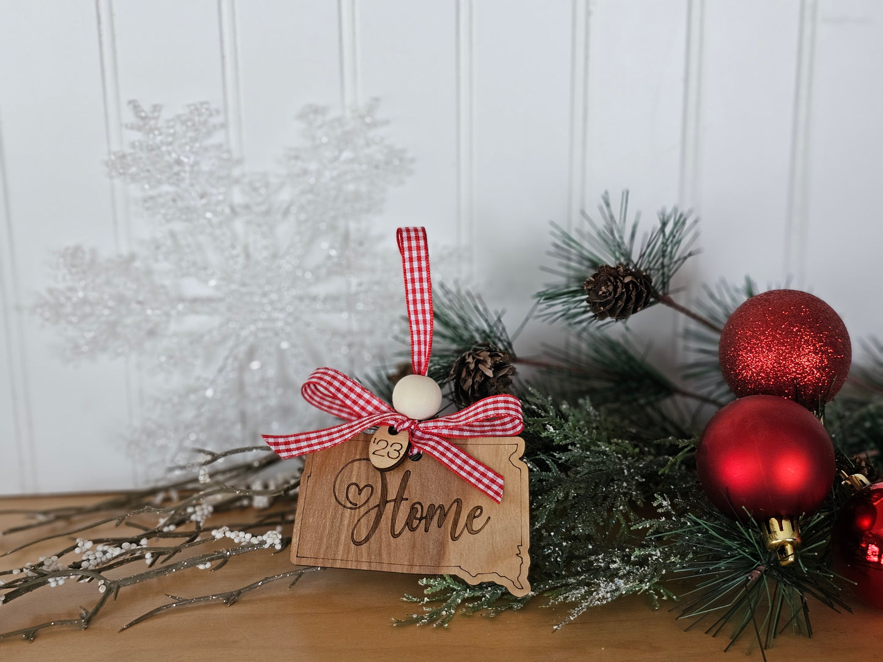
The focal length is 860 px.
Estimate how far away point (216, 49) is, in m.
0.463
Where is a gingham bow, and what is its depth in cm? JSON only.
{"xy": [382, 413], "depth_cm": 38.0}
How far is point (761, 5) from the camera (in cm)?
46.9
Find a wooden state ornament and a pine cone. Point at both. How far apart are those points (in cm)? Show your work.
Wooden state ornament: pixel (415, 490), depth ≈ 37.1 cm
Pine cone: pixel (618, 291), depth ≈ 41.8 cm
Difference in the image plane ≈ 13.1 cm
Depth difference = 41.8 - 37.1 = 4.7 cm
Distance = sqrt(difference in the image plane^2 + depth difference^2) = sqrt(13.1^2 + 4.7^2) = 13.9 cm
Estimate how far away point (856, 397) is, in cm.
51.3
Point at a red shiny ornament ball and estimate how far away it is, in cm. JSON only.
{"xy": [765, 459], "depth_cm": 34.7}
